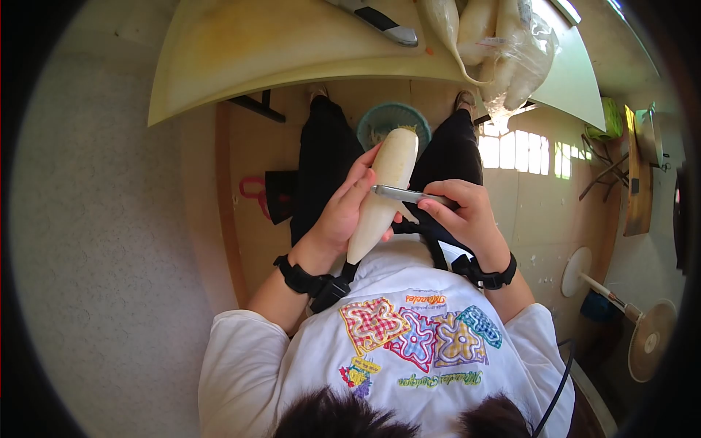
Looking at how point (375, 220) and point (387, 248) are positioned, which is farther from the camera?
point (387, 248)

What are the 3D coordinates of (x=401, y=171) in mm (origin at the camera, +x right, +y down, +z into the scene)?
(62, -57, 258)

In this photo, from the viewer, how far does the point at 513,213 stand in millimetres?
989

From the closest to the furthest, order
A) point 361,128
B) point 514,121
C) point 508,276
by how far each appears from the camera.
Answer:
point 508,276, point 361,128, point 514,121

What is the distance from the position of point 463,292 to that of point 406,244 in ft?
0.410

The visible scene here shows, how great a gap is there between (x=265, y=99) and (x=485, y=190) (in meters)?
0.881

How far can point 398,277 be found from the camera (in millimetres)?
307

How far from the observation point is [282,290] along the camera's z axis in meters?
0.308

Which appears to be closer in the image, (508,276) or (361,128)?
(508,276)

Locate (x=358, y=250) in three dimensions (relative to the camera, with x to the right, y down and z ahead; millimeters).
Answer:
(11, 41, 291)

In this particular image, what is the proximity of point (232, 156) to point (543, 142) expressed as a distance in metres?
1.761

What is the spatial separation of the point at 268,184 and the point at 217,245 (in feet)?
1.403

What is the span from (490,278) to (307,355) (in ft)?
0.908

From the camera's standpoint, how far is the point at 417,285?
0.980 feet

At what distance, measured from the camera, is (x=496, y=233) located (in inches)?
10.28

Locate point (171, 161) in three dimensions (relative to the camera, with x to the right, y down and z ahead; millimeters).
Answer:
(-706, -229, 656)

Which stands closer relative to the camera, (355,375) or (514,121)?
(355,375)

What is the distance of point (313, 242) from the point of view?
0.960ft

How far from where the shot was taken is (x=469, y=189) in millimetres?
251

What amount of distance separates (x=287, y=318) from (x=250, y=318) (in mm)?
66

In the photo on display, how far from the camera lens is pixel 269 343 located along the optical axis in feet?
0.800

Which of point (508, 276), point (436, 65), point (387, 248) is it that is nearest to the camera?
point (436, 65)

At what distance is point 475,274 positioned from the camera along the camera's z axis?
314 mm
